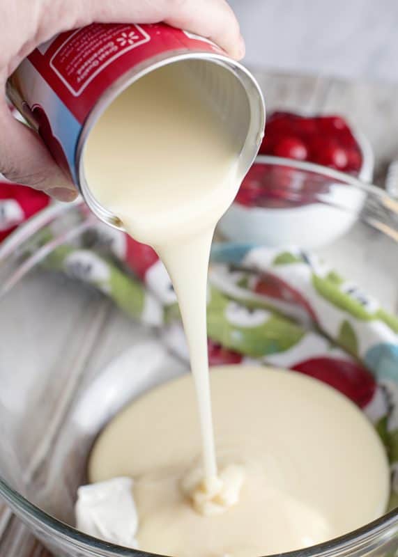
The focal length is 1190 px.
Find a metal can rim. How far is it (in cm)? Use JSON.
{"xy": [139, 74], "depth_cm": 43.5}
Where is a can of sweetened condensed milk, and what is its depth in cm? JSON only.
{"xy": [109, 72], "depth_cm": 43.9}
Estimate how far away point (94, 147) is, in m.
0.50
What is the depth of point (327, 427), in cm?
63.7
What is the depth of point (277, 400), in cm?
65.8
